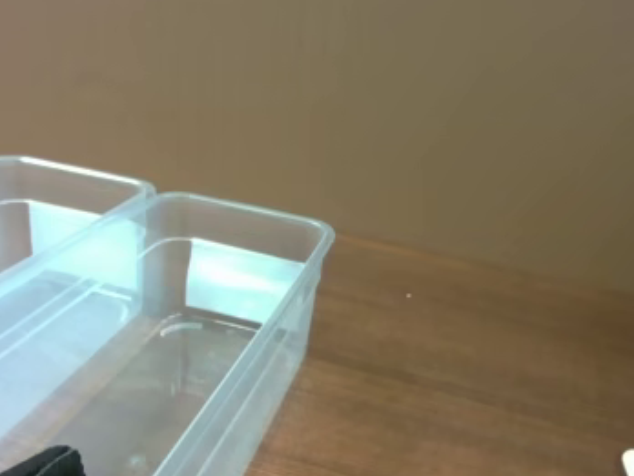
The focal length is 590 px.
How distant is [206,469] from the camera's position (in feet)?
0.796

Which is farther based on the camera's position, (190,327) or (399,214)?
(399,214)

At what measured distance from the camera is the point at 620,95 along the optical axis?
1.675 feet

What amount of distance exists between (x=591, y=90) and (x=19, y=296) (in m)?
0.476

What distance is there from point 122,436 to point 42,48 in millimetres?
488

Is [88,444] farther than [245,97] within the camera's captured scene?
No

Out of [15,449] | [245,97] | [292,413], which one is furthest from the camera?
[245,97]

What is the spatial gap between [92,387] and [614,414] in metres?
0.355

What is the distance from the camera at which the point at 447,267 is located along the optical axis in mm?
591

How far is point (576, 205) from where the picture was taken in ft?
1.839

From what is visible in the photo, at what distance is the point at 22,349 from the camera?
1.138ft

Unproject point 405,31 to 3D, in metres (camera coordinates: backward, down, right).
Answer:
(-0.547, -0.189, 0.083)

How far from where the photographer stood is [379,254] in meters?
0.602

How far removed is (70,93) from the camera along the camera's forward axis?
0.681m

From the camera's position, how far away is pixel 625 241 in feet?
1.839

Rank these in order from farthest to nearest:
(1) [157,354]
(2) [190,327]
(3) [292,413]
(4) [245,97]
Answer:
(4) [245,97] > (2) [190,327] > (1) [157,354] > (3) [292,413]

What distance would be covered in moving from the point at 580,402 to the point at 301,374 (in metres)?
0.204

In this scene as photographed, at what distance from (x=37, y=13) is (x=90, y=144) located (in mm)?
141

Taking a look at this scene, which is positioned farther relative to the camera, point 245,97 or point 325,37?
point 245,97

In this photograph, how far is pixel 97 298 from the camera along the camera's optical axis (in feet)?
1.302

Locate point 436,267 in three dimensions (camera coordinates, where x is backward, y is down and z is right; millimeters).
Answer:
(-589, 30, 122)

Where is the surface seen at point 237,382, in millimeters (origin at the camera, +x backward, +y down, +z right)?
(-254, 62, -33)

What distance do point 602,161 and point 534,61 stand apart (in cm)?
11.5
